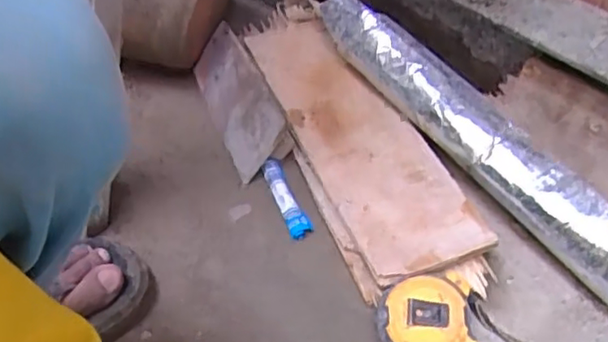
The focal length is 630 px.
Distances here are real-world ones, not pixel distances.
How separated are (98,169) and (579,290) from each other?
0.489 meters

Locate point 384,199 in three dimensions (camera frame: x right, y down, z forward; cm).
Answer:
(7.8, 2.8, 60.5)

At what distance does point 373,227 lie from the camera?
1.931ft

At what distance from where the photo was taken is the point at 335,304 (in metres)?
0.570

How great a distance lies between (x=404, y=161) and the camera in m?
0.628

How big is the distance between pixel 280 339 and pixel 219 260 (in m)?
0.103

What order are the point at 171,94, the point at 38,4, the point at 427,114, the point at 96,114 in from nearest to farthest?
the point at 38,4
the point at 96,114
the point at 427,114
the point at 171,94

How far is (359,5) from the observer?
0.708 m

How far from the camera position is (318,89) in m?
0.710

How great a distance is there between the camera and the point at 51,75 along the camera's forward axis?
0.675 feet

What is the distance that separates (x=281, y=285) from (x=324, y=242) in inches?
2.40

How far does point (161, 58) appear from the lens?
73.4 cm

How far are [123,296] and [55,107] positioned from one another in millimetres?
368

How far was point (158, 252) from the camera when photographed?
601 mm

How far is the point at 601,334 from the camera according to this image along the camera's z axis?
55.1cm

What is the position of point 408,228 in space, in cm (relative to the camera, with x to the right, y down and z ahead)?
(9.7, 5.4, 58.3)

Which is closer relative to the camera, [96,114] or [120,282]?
[96,114]

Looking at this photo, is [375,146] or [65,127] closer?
[65,127]

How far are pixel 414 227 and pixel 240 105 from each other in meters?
0.245

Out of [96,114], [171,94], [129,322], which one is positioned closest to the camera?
[96,114]

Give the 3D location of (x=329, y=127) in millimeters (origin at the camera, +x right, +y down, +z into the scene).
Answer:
(28, -47, 683)

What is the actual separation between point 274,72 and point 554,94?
304 mm
